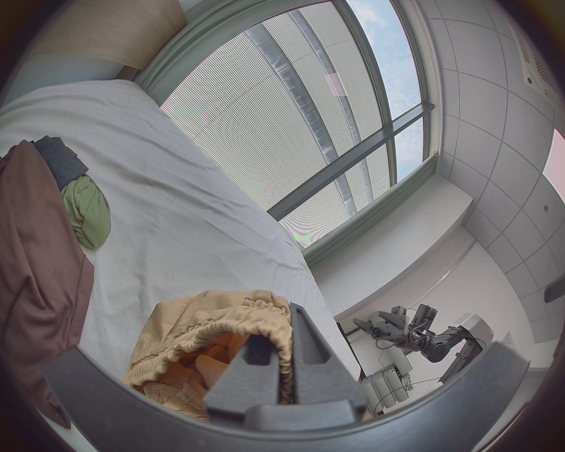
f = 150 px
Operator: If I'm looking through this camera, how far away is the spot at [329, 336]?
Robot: approx. 73.7 centimetres
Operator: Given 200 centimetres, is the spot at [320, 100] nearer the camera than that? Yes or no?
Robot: yes
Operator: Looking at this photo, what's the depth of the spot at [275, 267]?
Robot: approx. 78.1 centimetres
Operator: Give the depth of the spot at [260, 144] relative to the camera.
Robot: approx. 113.5 centimetres
